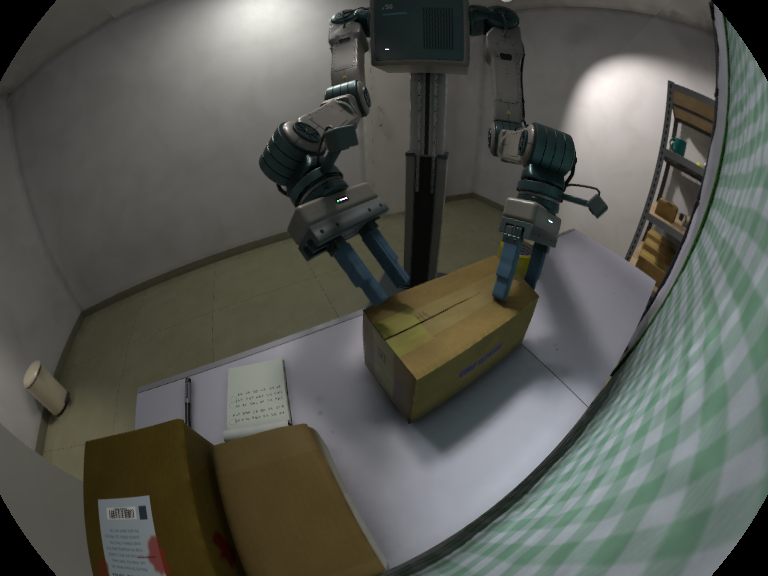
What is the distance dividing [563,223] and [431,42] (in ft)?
7.839

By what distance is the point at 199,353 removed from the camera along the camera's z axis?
1.274 m

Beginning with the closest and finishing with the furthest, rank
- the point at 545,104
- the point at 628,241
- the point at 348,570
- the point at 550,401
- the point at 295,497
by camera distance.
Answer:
1. the point at 348,570
2. the point at 295,497
3. the point at 550,401
4. the point at 628,241
5. the point at 545,104

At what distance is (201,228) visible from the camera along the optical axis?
1.863m

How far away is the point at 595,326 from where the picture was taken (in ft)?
1.419

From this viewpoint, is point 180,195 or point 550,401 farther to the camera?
point 180,195

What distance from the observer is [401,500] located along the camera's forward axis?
0.235 metres

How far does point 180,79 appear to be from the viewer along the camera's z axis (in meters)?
1.091

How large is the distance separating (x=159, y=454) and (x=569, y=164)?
565mm

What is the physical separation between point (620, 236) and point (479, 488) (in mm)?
2548

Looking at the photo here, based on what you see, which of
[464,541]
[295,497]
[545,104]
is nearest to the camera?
[295,497]

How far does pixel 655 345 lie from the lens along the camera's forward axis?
9.42 inches

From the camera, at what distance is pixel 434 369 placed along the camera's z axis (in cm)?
25.3

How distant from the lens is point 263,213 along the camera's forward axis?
2106mm

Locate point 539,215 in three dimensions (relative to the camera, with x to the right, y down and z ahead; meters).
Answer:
(0.190, -0.089, 0.275)

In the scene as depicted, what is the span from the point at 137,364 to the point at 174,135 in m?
1.695

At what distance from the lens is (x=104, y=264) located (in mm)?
1419

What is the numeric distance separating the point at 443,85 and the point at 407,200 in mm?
492

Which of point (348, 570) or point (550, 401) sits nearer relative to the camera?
point (348, 570)

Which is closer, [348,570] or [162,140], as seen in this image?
[348,570]

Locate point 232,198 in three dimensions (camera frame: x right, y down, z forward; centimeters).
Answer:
(-128.4, -75.8, 188.5)

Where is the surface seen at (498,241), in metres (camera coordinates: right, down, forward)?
(1.066, -0.433, 2.265)

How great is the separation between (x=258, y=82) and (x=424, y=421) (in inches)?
92.34
